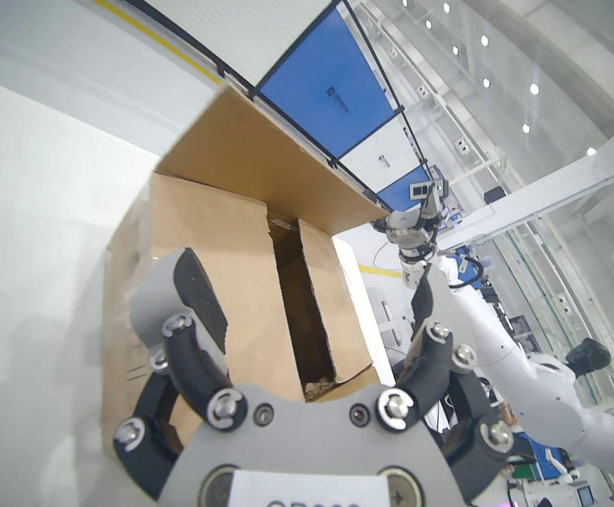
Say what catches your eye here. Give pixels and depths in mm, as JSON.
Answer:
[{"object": "box", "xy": [230, 269], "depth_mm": 214}]

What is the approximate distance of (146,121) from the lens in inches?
46.50

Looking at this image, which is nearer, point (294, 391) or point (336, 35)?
point (294, 391)

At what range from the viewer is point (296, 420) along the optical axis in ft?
0.19

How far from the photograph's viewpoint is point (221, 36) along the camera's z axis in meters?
1.68

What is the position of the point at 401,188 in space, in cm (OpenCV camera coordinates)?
(163.5, -120.2, 426.2)

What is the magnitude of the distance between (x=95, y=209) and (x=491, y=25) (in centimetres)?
725.4

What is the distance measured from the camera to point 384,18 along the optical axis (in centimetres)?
472.4

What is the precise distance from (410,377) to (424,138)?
648.4 cm

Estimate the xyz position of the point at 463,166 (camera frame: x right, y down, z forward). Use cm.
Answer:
(347.1, -202.4, 521.1)

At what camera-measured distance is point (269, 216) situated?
327 mm

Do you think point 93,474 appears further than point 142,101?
No

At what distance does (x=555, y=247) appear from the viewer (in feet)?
15.81

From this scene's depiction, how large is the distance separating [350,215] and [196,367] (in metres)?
0.34

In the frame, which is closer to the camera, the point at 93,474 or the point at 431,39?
the point at 93,474

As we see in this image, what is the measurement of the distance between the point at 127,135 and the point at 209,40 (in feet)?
4.14

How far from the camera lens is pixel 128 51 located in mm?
1250

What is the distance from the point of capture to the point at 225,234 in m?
0.23
